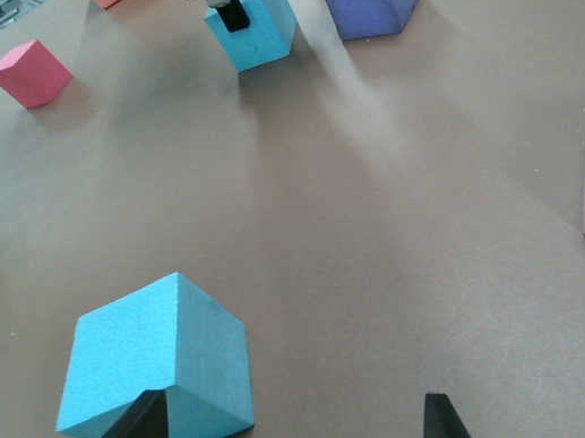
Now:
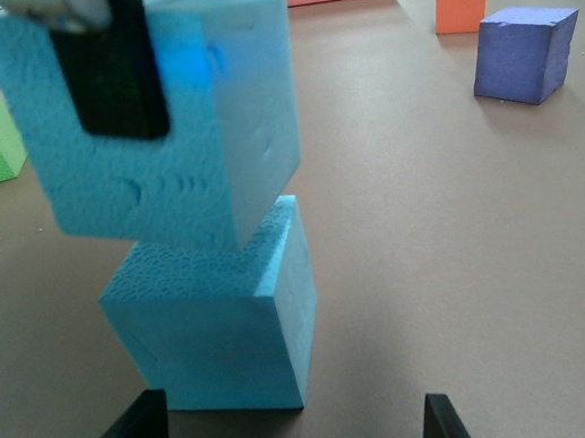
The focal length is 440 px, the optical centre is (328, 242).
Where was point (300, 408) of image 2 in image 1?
[251, 426]
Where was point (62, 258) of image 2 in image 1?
[40, 355]
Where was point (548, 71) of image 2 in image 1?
out of view
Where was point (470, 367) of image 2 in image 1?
[369, 345]
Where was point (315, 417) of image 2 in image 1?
[264, 428]
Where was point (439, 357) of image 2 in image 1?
[345, 344]
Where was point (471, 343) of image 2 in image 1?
[367, 323]
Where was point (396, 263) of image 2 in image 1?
[300, 264]
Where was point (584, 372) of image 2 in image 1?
[453, 320]
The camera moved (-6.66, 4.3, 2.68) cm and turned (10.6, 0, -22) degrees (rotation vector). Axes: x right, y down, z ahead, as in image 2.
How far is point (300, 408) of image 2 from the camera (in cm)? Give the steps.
Same point in image 1: (251, 426)
Lens distortion: small
Without the rotation = (251, 426) rotated by (-10.6, 0, 22) degrees = (158, 480)
Shift in x = 158 - 300 = -142 px
Pixels from centre = 158 - 328 = -170 px
Depth = (focal length * move right - pixels from centre * move ahead) / shift = (440 * (-6.66) - (-170) * 2.68) / (-142) = (-2930.4 - (-455.6)) / (-142) = -2474.8 / (-142) = 17.4 cm
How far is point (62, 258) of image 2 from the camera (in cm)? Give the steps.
Same point in image 1: (40, 355)
Lens distortion: small
Without the rotation = (40, 355) rotated by (-10.6, 0, 22) degrees = (-10, 320)
Shift in x = -10 - 62 = -72 px
Pixels from centre = -10 - 328 = -338 px
Depth = (focal length * move right - pixels from centre * move ahead) / shift = (440 * (-6.66) - (-338) * 2.68) / (-72) = (-2930.4 - (-905.84)) / (-72) = -2024.56 / (-72) = 28.1 cm
